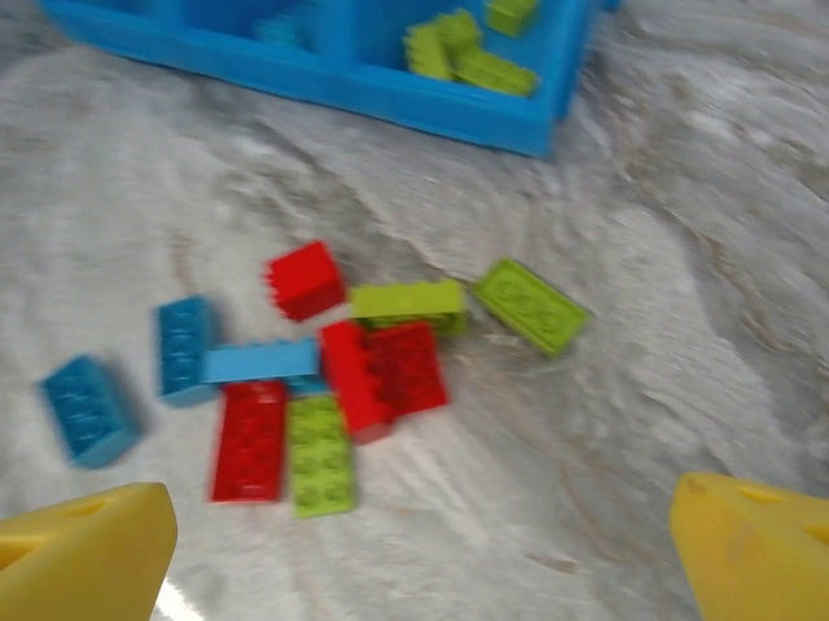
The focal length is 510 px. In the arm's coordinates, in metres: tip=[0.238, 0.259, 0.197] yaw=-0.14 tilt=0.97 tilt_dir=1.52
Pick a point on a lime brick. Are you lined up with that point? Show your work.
Lime brick: pixel (516, 296)
Where the gripper would land, going straight down: (468, 561)
Offset right in the picture ≈ 0.039 m
Offset up in the picture ≈ 0.141 m
Picture right, in the arm's axes = (cos(yaw), sin(yaw)) = (cos(-0.14), sin(-0.14)) = (0.990, -0.140)
Picture up, in the arm's axes = (-sin(yaw), cos(yaw)) = (0.140, 0.990)
Move = offset right × picture right + offset up × picture up = 0.039 × (0.990, -0.140) + 0.141 × (0.140, 0.990) = (0.058, 0.134) m
Target = tip + move = (0.238, 0.259) + (0.058, 0.134) = (0.296, 0.393) m
Distance to move = √(0.058² + 0.134²) = 0.146 m
Lined up (within 0.02 m)? 0.146 ≥ 0.02, so no
